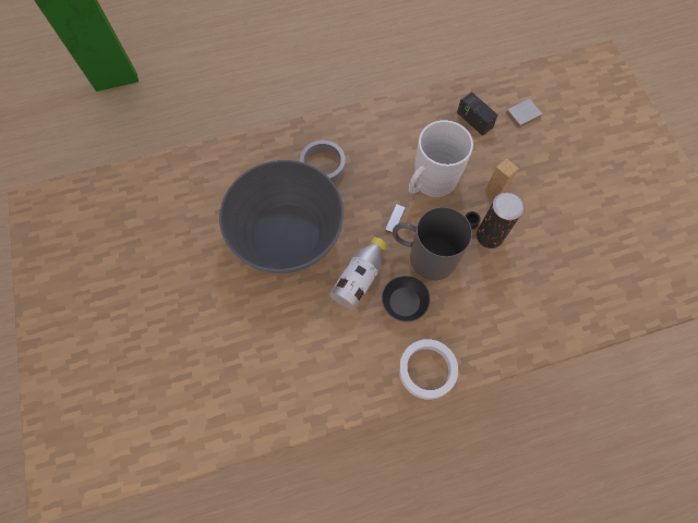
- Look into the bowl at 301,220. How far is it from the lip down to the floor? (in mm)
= 87
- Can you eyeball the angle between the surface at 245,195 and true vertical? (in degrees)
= 27
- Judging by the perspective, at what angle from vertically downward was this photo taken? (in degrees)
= 22
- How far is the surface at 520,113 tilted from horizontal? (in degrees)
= 1
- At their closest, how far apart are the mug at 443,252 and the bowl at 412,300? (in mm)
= 16
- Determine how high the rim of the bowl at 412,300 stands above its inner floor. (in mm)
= 20
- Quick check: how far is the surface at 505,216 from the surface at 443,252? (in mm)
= 156
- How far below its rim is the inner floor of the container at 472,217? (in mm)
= 16
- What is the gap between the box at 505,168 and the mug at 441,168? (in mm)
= 54
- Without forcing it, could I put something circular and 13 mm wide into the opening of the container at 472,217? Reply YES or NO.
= YES
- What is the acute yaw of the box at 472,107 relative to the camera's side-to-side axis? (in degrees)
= 50
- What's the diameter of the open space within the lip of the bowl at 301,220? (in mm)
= 217
